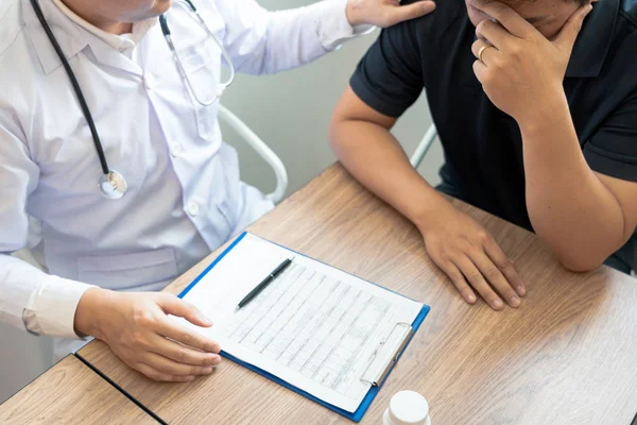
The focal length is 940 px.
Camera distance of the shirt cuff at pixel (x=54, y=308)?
4.4 feet
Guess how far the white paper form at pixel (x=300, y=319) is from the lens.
4.5 feet
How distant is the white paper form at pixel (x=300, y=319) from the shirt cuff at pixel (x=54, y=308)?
1.2 feet
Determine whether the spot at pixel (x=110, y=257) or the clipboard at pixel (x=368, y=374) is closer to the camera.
the clipboard at pixel (x=368, y=374)
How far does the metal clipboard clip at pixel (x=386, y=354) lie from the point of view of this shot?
4.3 feet
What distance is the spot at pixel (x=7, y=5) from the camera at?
4.5 feet
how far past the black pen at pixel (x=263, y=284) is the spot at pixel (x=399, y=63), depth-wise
0.7 feet
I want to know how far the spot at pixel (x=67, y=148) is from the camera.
4.7 feet
